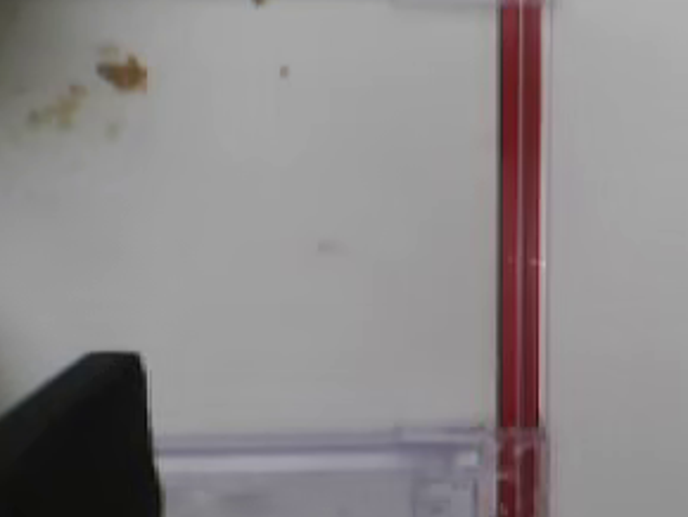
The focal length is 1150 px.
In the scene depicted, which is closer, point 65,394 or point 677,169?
point 65,394

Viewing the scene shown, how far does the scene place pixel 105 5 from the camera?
0.265m

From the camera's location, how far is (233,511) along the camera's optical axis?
0.968 feet

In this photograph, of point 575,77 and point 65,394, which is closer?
point 65,394

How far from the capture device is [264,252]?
0.277 metres

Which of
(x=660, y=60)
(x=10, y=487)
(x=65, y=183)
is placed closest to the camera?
(x=10, y=487)

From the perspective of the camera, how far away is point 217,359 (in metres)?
0.285

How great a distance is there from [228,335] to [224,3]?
0.078 m

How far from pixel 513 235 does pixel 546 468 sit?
0.059m

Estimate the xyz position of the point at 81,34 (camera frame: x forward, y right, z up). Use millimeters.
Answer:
(268, -58, 51)

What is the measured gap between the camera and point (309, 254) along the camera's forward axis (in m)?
0.277

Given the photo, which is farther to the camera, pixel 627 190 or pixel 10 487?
pixel 627 190

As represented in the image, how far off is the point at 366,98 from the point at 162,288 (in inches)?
2.57

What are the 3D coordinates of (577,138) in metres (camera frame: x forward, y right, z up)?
(0.263, 0.054, 0.027)

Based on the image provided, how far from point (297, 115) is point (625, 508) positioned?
0.410 feet

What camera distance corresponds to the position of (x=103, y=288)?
28.3cm

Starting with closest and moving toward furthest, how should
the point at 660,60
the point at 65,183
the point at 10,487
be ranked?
the point at 10,487, the point at 660,60, the point at 65,183

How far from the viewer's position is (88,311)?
28.5 cm

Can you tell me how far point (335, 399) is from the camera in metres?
0.286

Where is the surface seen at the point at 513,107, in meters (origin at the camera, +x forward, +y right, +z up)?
(0.263, 0.039, 0.034)

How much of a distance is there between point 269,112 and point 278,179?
1.6 cm

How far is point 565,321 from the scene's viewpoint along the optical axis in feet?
0.903

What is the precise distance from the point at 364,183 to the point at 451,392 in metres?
0.055
